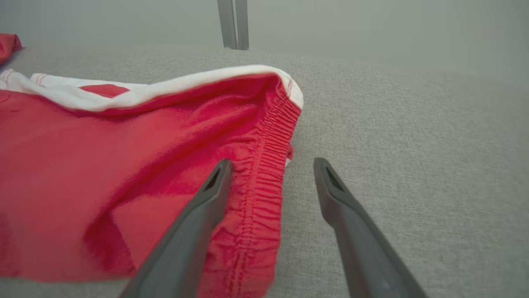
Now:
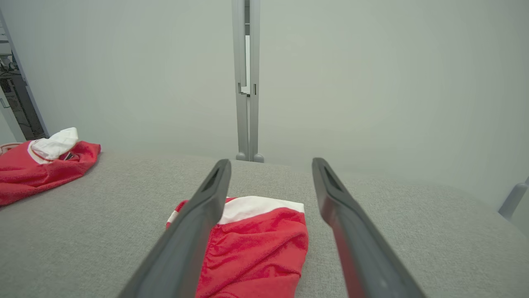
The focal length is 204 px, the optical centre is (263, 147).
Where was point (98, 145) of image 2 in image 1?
[13, 36]
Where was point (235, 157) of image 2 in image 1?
[221, 55]
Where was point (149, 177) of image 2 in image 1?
[78, 72]
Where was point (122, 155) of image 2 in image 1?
[49, 46]
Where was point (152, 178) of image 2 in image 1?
[82, 73]
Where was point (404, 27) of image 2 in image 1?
out of view
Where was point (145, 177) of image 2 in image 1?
[71, 72]
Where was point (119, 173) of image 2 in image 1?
[36, 70]
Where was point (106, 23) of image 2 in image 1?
out of view
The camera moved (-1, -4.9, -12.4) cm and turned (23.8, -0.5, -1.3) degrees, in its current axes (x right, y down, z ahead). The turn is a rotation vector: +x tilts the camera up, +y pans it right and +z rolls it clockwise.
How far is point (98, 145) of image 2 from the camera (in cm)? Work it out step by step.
In image 1: (13, 36)
Lens distortion: too large to triangulate
Depth ≈ 49.4 cm
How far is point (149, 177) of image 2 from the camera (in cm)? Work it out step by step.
In image 1: (78, 72)
Lens distortion: too large to triangulate
Depth ≈ 39.1 cm
